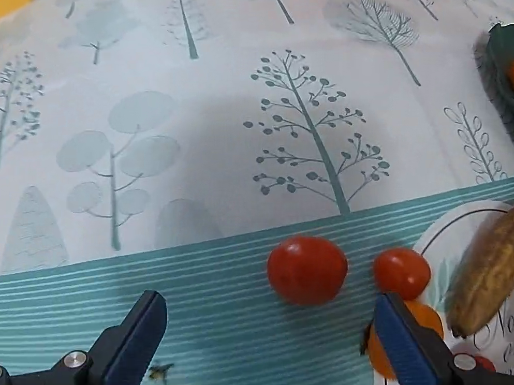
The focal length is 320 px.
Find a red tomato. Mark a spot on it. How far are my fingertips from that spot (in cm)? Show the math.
Where the fingertips would meet: pixel (265, 295), depth ≈ 13.1 cm
Red tomato: pixel (307, 269), depth ≈ 13.7 cm
Forward = object depth - fingertip depth = 13.7 - 13.1 = 0.6 cm
Right of the fingertips ≈ 1.8 cm
Down from the fingertips ≈ -1.0 cm
Total distance = √(forward² + right² + down²) = √(0.6² + 1.8² + (-1.0)²) = 2.1 cm
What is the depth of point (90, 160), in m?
0.174
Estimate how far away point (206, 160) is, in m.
0.180
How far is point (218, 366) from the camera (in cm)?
14.4
